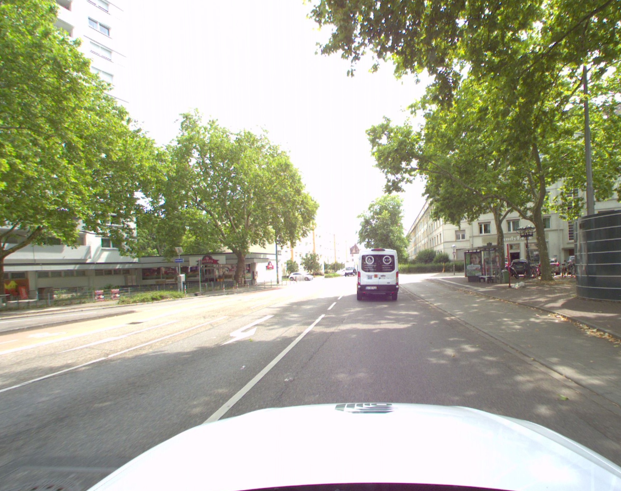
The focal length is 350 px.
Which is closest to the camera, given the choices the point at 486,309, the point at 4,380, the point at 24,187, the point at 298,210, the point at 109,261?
the point at 4,380

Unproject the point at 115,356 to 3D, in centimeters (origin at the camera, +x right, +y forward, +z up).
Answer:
(-376, 736, -218)

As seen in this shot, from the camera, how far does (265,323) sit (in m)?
10.7

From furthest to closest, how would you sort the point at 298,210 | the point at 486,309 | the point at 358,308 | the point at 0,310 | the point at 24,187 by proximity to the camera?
the point at 298,210, the point at 0,310, the point at 24,187, the point at 358,308, the point at 486,309

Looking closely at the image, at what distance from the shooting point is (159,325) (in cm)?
1207

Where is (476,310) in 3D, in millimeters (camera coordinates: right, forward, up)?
(5634, 11013, -2163)

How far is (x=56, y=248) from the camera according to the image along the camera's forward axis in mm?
39384

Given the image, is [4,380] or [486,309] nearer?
[4,380]

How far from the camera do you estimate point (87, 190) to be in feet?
86.6

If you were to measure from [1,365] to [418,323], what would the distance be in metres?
9.19

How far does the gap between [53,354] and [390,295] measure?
12563 millimetres

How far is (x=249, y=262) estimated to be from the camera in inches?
1901

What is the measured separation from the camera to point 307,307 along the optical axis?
47.2 feet

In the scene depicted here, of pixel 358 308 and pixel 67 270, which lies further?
pixel 67 270

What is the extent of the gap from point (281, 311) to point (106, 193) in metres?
28.8

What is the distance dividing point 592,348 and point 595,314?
3470 mm

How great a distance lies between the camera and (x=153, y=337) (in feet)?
31.2

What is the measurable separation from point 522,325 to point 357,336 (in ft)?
13.8

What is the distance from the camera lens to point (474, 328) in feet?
26.5

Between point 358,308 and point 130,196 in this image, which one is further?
point 130,196

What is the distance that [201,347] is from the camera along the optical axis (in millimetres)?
7520

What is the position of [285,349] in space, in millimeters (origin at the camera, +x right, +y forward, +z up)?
(-457, 6951, -2041)

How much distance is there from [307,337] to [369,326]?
197 cm
